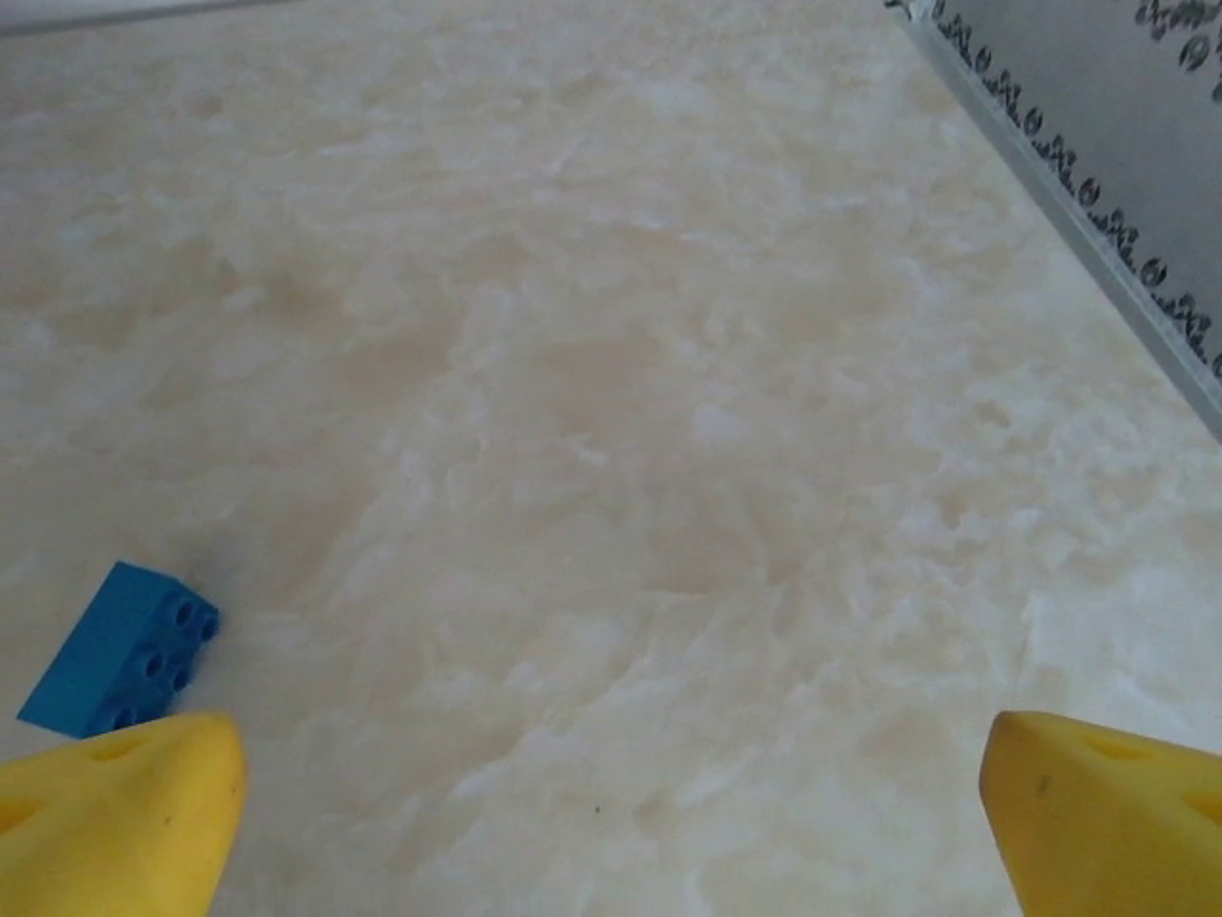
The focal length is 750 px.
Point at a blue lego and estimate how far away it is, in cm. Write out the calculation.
Location: (121, 669)
Opposite edges: (72, 633), (175, 699)
Span in pixels = √((175 − 72)² + (699 − 633)²) = 122 px
Actual span ≈ 3.5 cm
Distance = focal length × actual span / span in pixels = 750 × 3.5 / 122 = 21.5 cm
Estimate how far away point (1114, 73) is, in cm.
37.4
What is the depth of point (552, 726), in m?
0.233
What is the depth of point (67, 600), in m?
0.249
